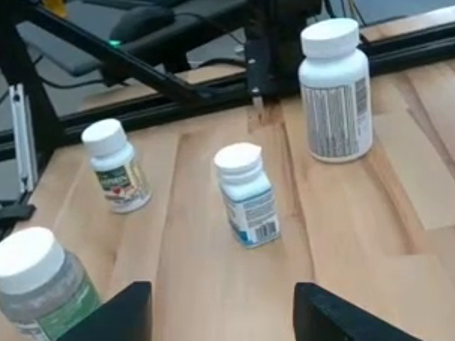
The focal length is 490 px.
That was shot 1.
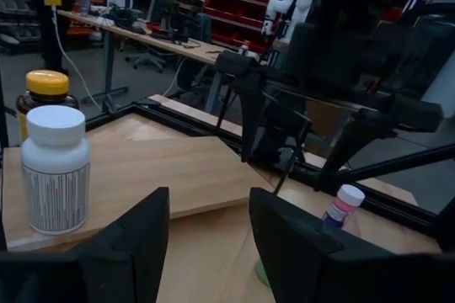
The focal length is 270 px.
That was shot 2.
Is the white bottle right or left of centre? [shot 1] right
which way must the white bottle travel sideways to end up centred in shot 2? right
